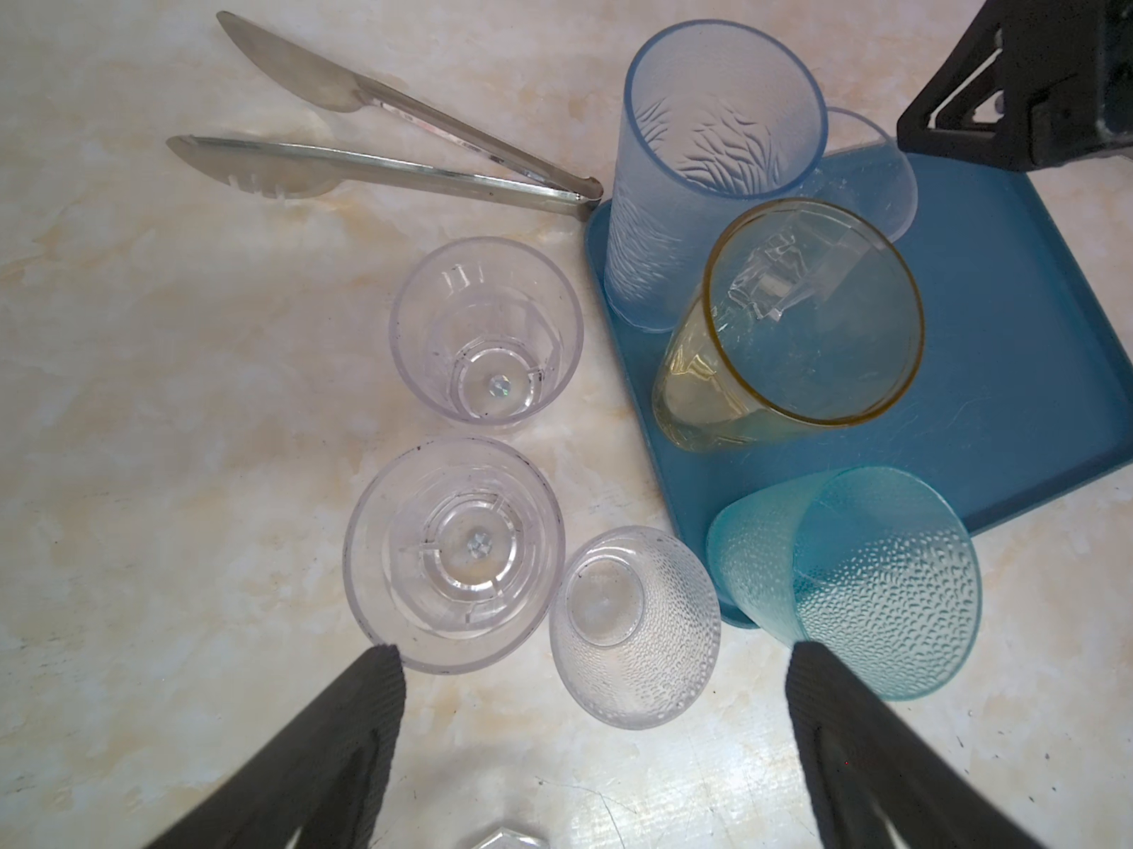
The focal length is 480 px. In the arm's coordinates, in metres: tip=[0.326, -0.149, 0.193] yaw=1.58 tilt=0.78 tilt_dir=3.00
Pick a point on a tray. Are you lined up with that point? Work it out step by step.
Tray: at (1025, 411)
Spot straight below the gripper: (552, 619)
Offset right in the image ≈ 0.345 m
Offset up in the image ≈ 0.117 m
Image right, in the arm's axes = (cos(yaw), sin(yaw)) = (cos(1.58), sin(1.58)) = (-0.009, 1.000)
Image up, in the arm's axes = (-sin(yaw), cos(yaw)) = (-1.000, -0.009)
Move = offset right × image right + offset up × image up = 0.345 × (-0.009, 1.000) + 0.117 × (-1.000, -0.009) = (-0.120, 0.344) m
Goal = tip + move = (0.326, -0.149) + (-0.120, 0.344) = (0.206, 0.195) m
Length of the move = √((-0.120)² + 0.344²) = 0.364 m
Lined up (within 0.02 m)? 0.364 ≥ 0.02, so no
